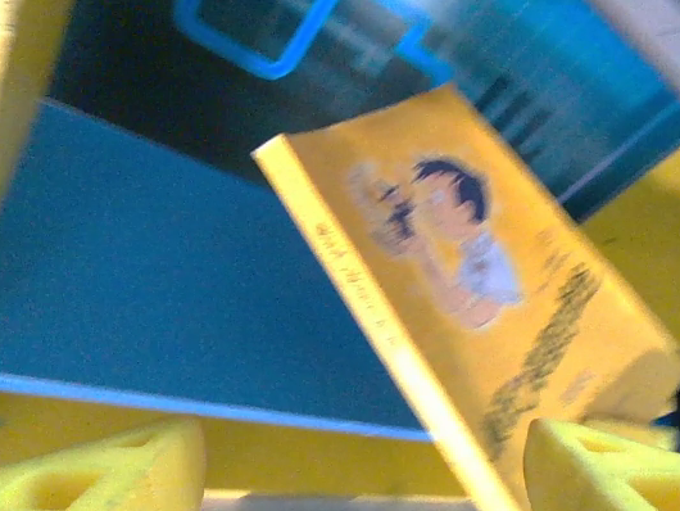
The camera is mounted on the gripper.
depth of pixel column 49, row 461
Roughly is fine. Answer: 72 mm
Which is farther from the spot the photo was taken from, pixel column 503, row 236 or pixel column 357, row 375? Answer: Pixel column 357, row 375
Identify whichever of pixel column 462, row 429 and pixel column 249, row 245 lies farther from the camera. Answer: Pixel column 249, row 245
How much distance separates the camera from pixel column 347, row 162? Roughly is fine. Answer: 222 mm
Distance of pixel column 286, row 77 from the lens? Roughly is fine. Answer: 567 mm
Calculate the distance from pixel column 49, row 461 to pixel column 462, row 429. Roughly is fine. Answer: 155 mm
